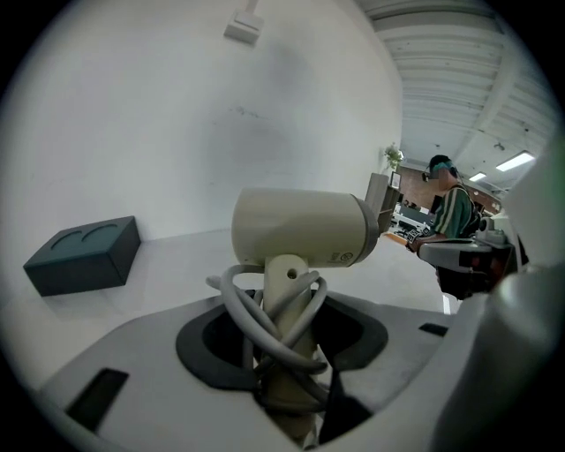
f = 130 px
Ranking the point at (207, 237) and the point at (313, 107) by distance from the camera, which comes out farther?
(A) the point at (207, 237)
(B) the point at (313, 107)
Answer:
(B) the point at (313, 107)
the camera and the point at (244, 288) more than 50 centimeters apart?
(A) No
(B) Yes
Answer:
(A) No
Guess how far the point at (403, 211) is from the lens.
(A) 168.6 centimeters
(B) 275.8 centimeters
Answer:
(B) 275.8 centimeters
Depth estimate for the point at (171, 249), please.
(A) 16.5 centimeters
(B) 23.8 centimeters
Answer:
(B) 23.8 centimeters
